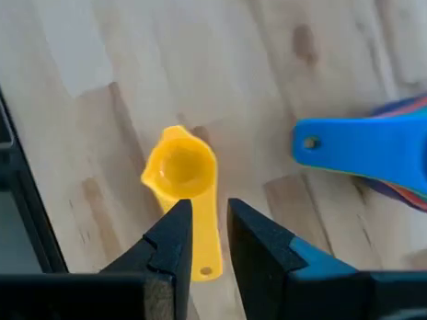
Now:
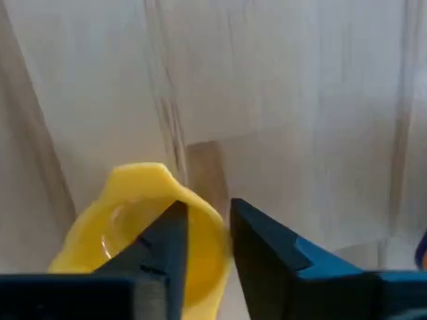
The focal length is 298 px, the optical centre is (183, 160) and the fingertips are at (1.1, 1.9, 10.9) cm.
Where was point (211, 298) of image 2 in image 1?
[210, 192]
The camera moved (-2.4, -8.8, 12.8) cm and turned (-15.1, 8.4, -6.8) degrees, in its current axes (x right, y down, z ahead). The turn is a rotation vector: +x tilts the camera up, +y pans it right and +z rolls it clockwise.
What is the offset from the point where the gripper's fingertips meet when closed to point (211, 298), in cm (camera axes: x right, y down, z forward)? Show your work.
In image 1: (210, 192)
Lens distortion: small
Without the rotation = (210, 192) rotated by (15.1, -8.4, 6.8) degrees = (167, 113)
Shift in y = 113 − 298 = -185 px
Pixels from centre = 113 − 160 = -47 px
Depth = (focal length × move down − pixels from centre × move ahead) ÷ shift = (298 × (-8.8) − (-47) × 12.8) ÷ (-185) = (-2622.4 − (-601.6)) ÷ (-185) = -2020.8 ÷ (-185) = 10.9 cm
Right of the camera = (x − centre x) × depth ÷ focal length = (211 − 183) × 10.9 ÷ 298 = 1.0 cm
Down from the camera = (y − centre y) × depth ÷ focal length = (298 − 160) × 10.9 ÷ 298 = 5.0 cm
From the fingertips = (right, down, depth) − fingertips = (1.0, 5.0, 10.9) − (1.1, 1.9, 10.9) = (-0.1, 3.1, 0.0) cm
Would the fingertips close on that exact spot? no
